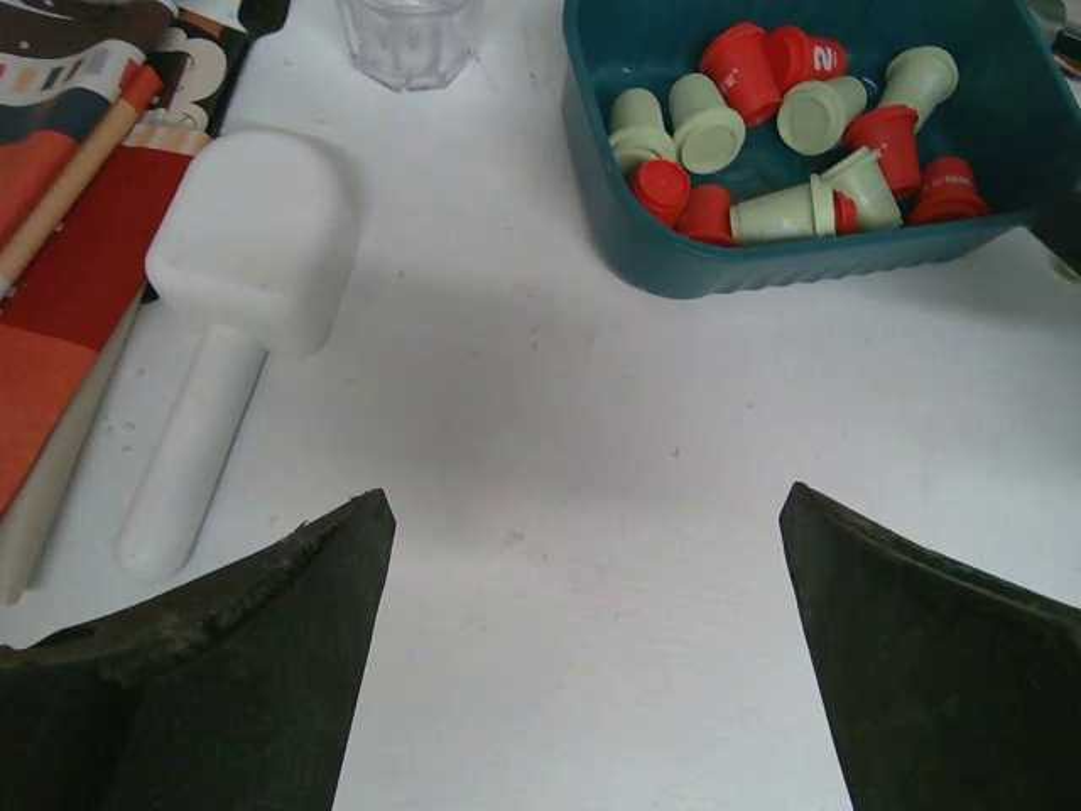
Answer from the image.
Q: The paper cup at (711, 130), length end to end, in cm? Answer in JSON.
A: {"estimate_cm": 4.9}
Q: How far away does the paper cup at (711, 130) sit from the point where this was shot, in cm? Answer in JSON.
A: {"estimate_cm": 31.9}
